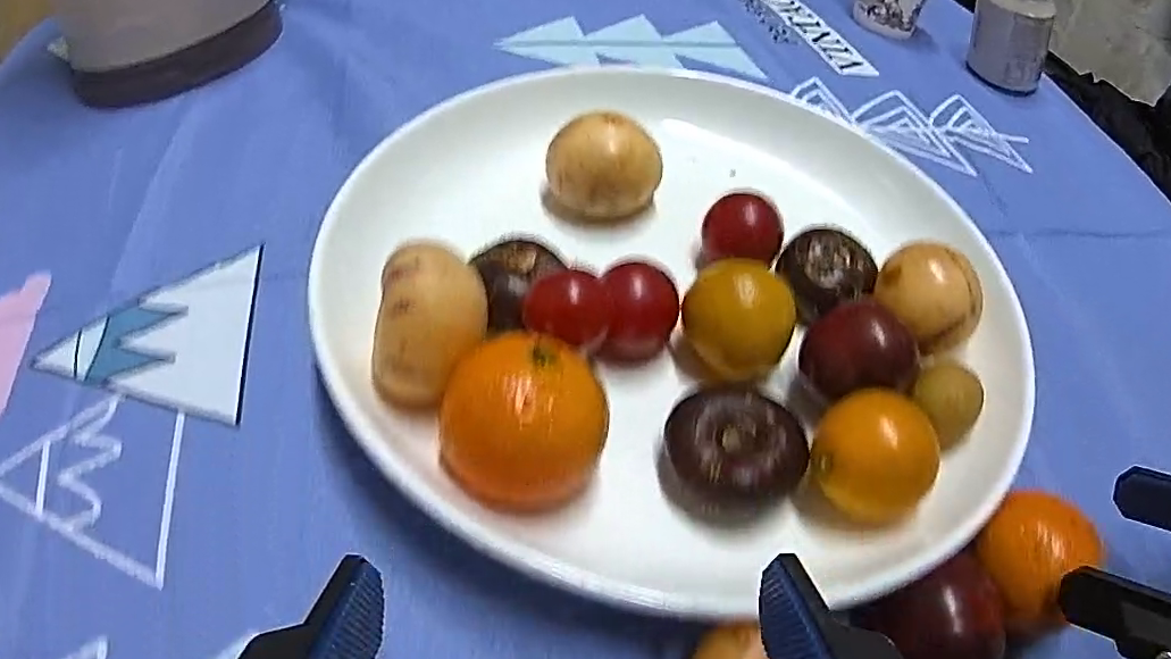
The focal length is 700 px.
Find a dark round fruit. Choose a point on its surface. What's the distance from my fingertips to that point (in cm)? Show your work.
Where the fingertips would meet: at (572, 569), depth ≈ 13.1 cm
Dark round fruit: at (734, 456), depth ≈ 18.9 cm
Ahead = object depth − fingertip depth = 18.9 − 13.1 = 5.8 cm
Right of the fingertips ≈ 4.5 cm
Down from the fingertips ≈ -1.6 cm
Total distance = √(ahead² + right² + down²) = √(5.8² + 4.5² + (-1.6)²) = 7.5 cm
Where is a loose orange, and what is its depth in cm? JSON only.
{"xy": [1035, 552], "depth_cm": 16.5}
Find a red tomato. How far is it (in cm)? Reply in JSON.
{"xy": [739, 228], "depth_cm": 24.9}
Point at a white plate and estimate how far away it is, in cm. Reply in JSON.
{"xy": [479, 160], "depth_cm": 28.4}
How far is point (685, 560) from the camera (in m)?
0.189
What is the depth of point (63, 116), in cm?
34.8
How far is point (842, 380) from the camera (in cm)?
20.3
